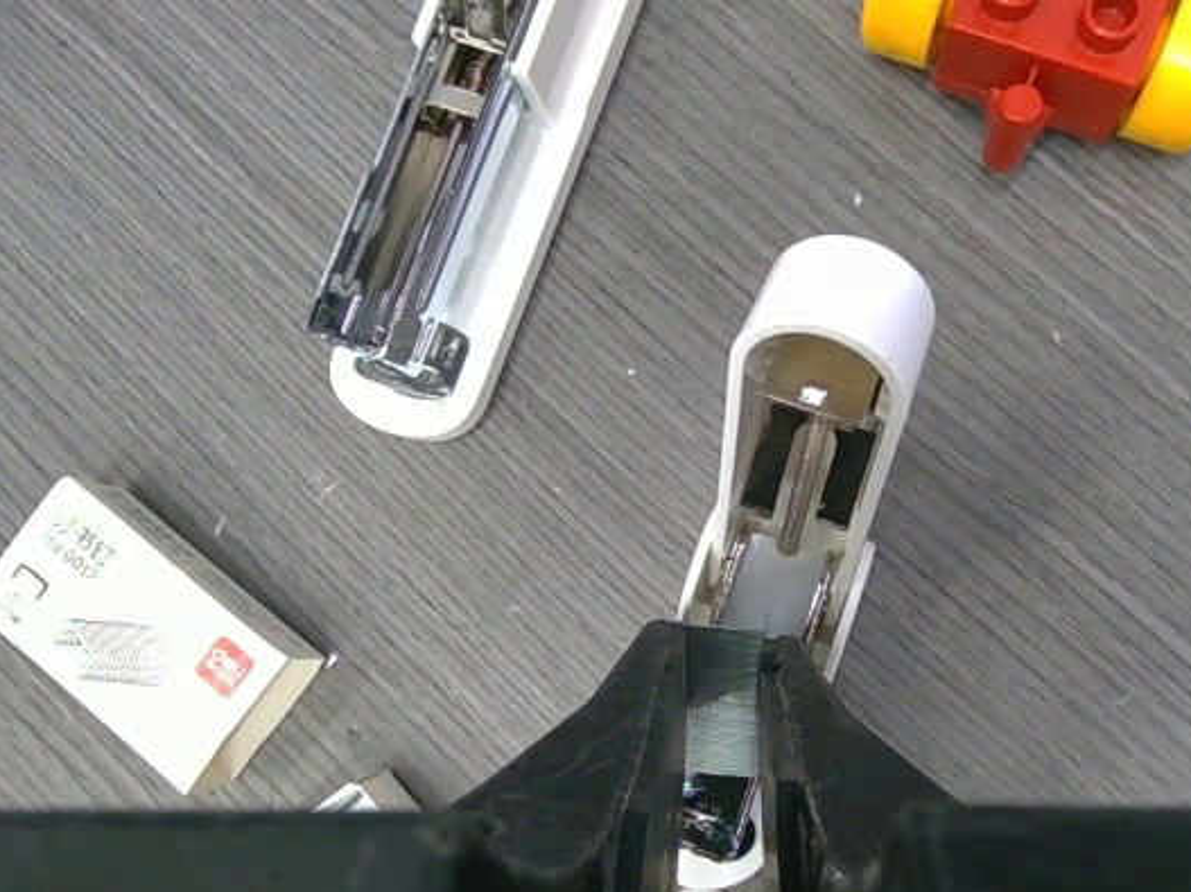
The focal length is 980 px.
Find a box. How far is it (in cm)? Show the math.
Location: (107, 599)
Edge pixels: (20, 531), (267, 736)
Size in the image = √((267 − 20)² + (736 − 531)²) = 321 px
Physical size ≈ 5.7 cm
Depth = focal length × physical size / size in the image = 980 × 5.7 / 321 = 17.4 cm
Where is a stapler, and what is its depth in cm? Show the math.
Location: (453, 215)
Edge pixels: (374, 163), (551, 231)
Size in the image = √((551 − 374)² + (231 − 163)²) = 190 px
Physical size ≈ 3.2 cm
Depth = focal length × physical size / size in the image = 980 × 3.2 / 190 = 16.5 cm
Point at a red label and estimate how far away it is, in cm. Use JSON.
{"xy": [227, 665], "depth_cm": 16.9}
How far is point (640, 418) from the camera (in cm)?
18.3
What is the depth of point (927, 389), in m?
0.18
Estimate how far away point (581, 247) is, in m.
0.19
